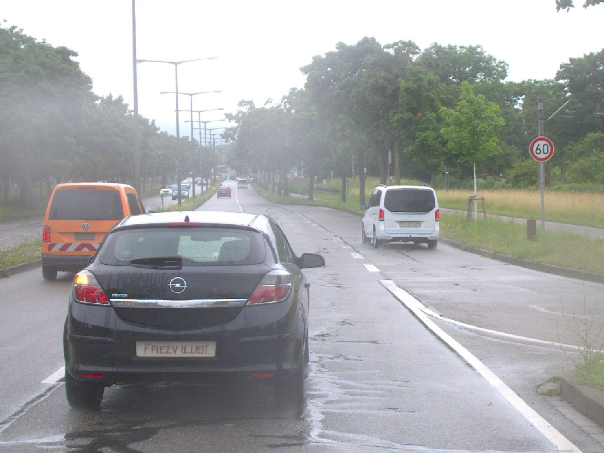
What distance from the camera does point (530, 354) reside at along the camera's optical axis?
44.4 feet

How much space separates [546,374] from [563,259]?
773 inches

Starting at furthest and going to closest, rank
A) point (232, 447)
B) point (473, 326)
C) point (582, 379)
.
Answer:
point (473, 326)
point (582, 379)
point (232, 447)

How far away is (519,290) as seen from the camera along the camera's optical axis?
78.7 feet

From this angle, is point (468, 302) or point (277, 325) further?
point (468, 302)

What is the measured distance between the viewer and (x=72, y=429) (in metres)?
9.03

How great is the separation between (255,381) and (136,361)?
768 mm

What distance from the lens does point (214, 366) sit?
342 inches

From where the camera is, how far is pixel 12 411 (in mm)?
10058

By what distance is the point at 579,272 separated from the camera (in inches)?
1155

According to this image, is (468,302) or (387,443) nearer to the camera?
(387,443)

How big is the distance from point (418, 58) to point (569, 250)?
40940 millimetres

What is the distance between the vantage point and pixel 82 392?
889 centimetres

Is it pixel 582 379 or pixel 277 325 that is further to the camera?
pixel 582 379

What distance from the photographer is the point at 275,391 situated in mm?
8954

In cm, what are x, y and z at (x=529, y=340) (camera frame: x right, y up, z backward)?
(247, -123, -1513)

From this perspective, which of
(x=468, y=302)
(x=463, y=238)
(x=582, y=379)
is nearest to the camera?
(x=582, y=379)

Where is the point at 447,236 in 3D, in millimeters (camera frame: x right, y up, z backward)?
(4224, -300, -40497)

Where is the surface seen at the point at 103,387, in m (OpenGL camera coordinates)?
(-1.25, -1.01, -8.84)

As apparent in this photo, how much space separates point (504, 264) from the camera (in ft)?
107

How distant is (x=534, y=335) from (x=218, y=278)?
7585mm

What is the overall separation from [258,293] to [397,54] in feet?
211

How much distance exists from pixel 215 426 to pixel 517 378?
3.79 meters
